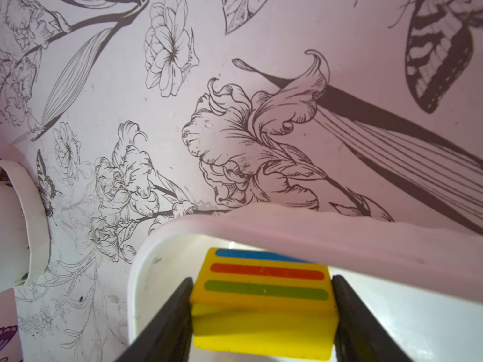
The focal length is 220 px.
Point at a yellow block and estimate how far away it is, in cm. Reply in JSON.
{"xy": [260, 330], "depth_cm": 8.0}
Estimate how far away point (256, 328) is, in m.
0.080
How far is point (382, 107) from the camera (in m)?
0.105
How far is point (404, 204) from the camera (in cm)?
10.5
